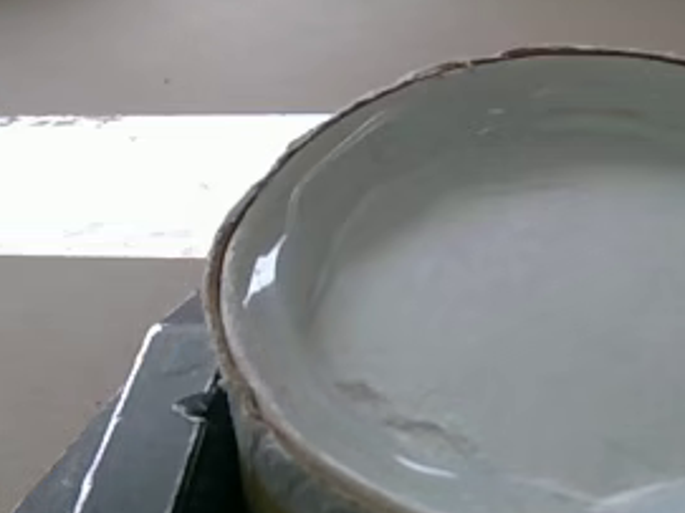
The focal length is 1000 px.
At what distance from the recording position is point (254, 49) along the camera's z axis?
0.295 meters

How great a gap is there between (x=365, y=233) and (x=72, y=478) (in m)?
0.026

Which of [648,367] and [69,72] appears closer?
[648,367]

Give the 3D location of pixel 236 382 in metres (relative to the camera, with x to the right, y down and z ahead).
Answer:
(-0.007, 0.008, 0.066)

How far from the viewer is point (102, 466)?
69mm

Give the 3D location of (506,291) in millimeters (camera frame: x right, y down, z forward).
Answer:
(12, 2, 70)

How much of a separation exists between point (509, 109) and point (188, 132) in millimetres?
190

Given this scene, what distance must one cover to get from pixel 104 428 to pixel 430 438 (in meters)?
0.024

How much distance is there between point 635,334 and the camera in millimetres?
66

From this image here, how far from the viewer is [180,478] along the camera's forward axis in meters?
0.067

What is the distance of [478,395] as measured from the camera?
65 mm

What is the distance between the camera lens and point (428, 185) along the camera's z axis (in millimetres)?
78

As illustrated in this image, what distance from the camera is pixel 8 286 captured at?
0.224m

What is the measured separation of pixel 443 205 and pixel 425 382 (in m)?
0.016

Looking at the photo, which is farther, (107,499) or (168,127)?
(168,127)

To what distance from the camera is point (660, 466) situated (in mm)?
59

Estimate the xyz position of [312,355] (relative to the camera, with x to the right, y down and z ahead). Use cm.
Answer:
(-0.2, 0.6, 6.8)

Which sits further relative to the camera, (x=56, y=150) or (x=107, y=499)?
(x=56, y=150)

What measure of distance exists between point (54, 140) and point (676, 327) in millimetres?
227

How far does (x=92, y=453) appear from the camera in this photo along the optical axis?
0.232 ft
